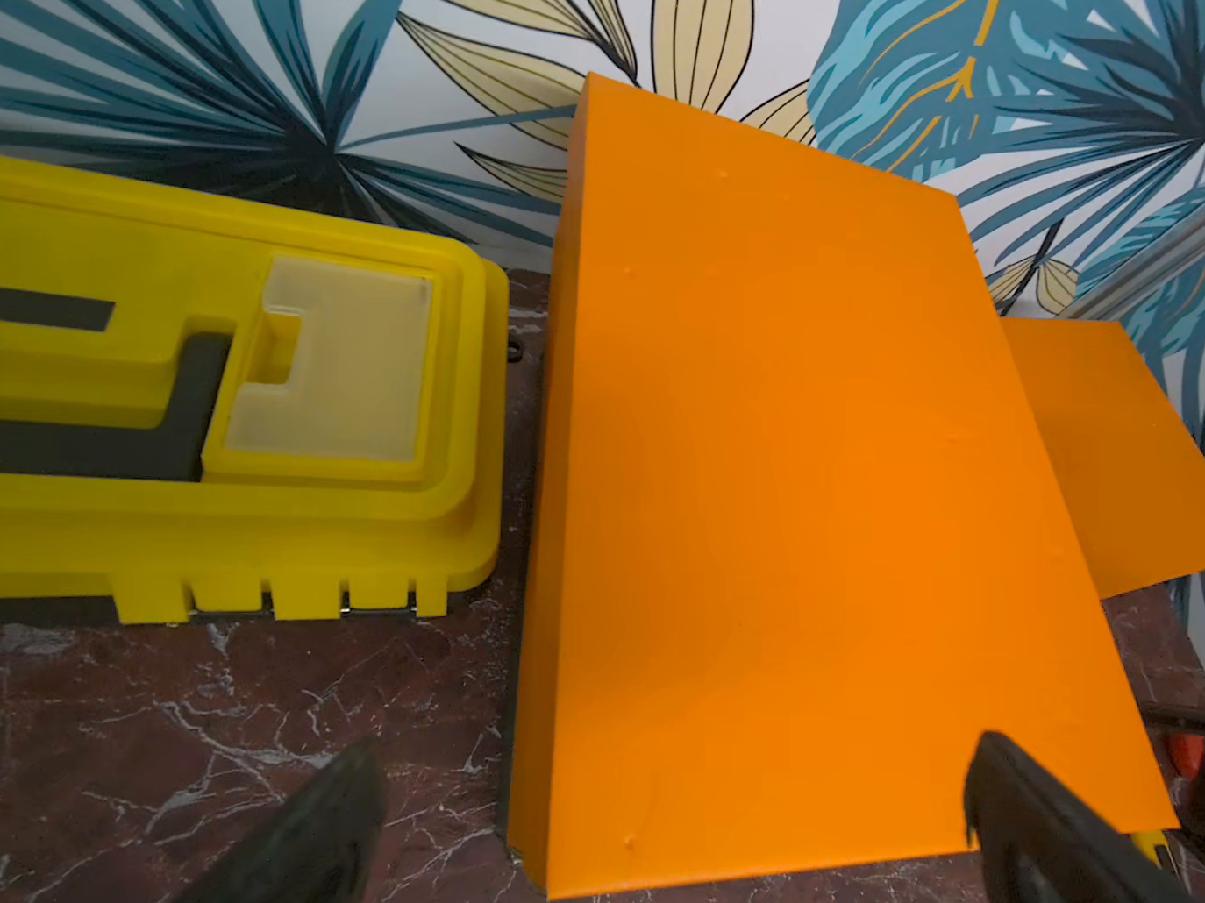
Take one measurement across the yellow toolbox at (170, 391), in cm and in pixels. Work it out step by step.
True size ≈ 17.4 cm
Opposite edges: (170, 622), (171, 189)
Size in the image = √((171 - 170)² + (622 - 189)²) = 433 px
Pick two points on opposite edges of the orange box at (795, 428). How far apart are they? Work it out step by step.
True size ≈ 32.9 cm
Opposite edges: (762, 132), (845, 864)
Size in the image = √((845 - 762)² + (864 - 132)²) = 737 px
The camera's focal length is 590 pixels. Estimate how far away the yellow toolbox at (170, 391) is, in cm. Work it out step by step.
Distance = focal length · true size / size in the image = 590 · 17.4 / 433 = 23.7 cm
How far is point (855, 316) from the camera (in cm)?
30.4
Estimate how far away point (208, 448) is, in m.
0.22
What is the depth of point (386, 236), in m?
0.29
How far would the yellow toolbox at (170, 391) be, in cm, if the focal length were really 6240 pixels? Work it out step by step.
Distance = focal length · true size / size in the image = 6240 · 17.4 / 433 = 250.8 cm
